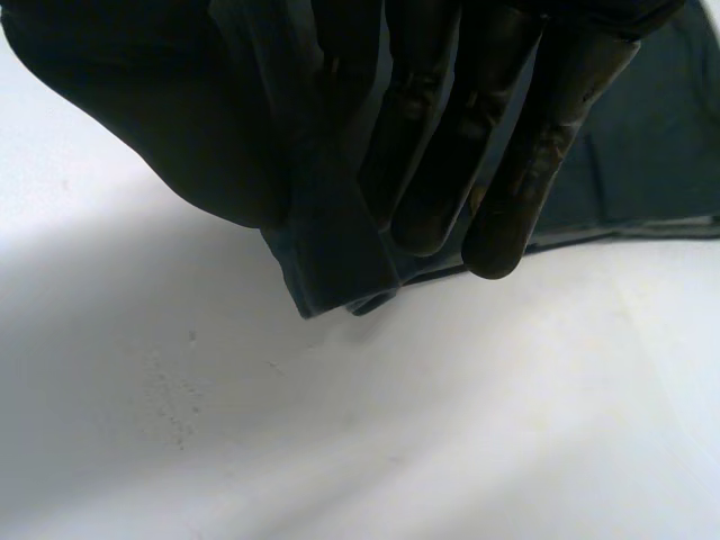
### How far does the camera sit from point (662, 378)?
0.248m

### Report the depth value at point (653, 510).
0.222m

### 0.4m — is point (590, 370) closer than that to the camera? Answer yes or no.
Yes

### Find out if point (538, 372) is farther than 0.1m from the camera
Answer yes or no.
Yes

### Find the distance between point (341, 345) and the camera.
0.180m

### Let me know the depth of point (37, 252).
0.149m

